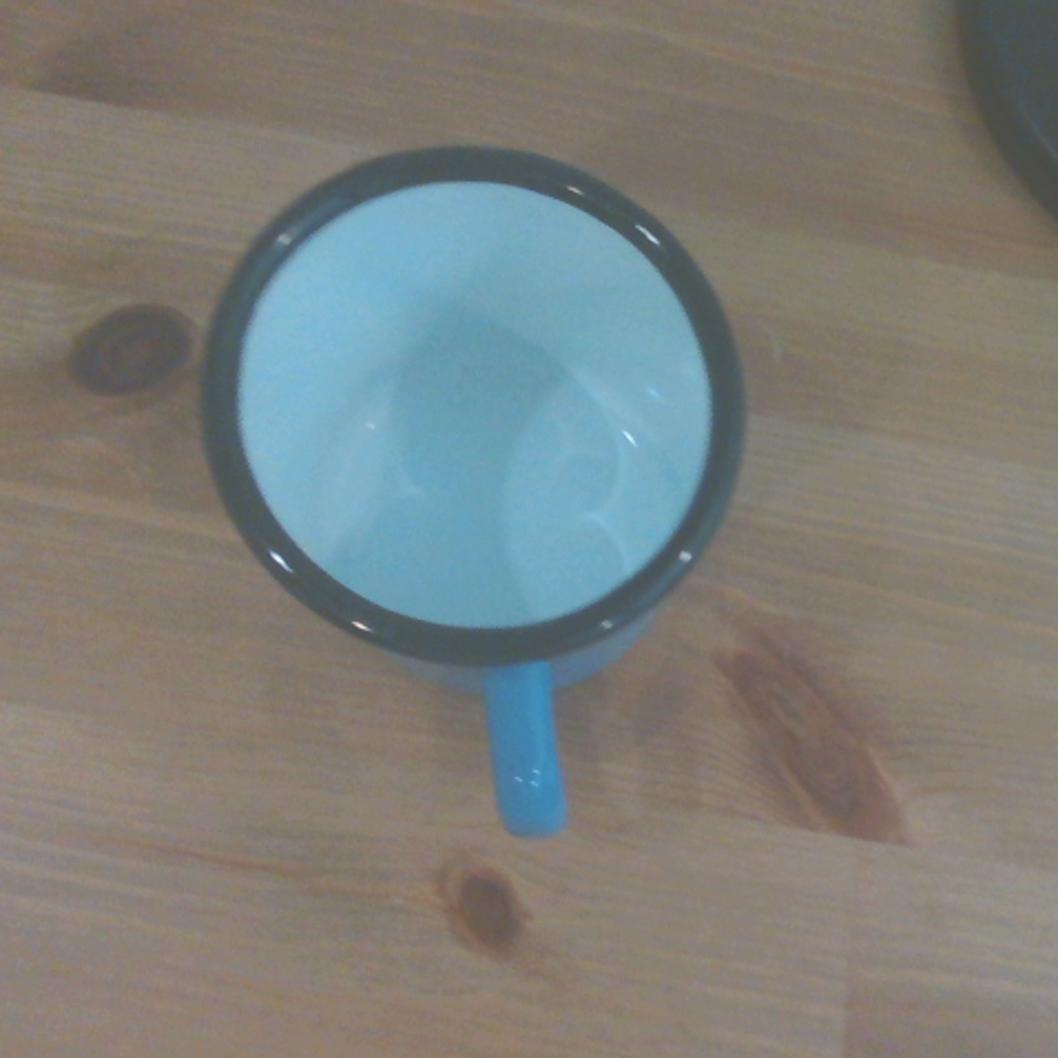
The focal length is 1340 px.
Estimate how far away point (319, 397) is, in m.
0.274
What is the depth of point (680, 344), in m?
0.246
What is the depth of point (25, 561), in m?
0.297
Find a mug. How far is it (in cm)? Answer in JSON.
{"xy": [474, 377], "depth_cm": 30.9}
